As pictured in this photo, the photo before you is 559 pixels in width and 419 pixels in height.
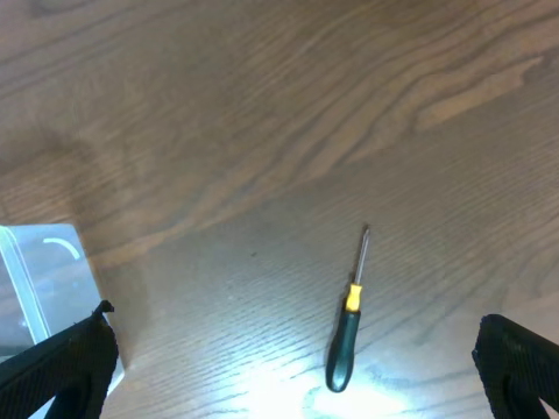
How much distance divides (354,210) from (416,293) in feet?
0.31

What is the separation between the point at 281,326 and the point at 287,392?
0.212ft

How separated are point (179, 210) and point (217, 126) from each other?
0.09 meters

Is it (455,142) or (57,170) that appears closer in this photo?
(455,142)

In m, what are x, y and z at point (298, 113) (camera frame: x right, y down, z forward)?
(0.018, -0.087, 0.341)

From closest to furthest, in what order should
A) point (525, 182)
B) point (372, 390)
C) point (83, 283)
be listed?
point (525, 182) → point (372, 390) → point (83, 283)

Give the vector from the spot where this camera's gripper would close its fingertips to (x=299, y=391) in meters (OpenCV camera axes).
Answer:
(0.016, 0.138, 0.261)

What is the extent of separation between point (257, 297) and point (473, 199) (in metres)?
0.21

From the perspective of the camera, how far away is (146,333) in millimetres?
370

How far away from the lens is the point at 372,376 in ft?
1.14

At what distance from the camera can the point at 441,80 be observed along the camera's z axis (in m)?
0.33

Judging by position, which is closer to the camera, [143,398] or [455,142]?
[455,142]

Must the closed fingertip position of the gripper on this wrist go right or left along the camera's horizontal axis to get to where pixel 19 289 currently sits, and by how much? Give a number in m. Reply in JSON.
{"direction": "left", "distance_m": 0.192}

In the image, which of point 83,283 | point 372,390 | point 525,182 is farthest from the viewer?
point 83,283

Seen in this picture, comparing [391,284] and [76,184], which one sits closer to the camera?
[391,284]

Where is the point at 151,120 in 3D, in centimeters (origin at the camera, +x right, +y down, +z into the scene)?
(-11.9, -8.3, 35.7)

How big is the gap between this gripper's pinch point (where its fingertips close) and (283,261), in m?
0.26

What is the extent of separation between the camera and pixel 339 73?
33.5cm

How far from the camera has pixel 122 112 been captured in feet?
1.18

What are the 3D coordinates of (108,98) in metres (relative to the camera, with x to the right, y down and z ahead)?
(-0.160, -0.105, 0.360)

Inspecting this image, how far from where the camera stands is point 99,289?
14.68 inches

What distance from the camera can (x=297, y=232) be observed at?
348mm

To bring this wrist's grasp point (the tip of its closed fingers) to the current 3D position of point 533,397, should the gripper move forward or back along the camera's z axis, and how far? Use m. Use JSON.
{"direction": "back", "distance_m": 0.021}

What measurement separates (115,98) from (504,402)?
1.229ft

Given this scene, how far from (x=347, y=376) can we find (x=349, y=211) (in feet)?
0.49

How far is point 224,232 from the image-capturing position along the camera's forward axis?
355 mm

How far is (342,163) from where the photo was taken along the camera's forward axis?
33.9 centimetres
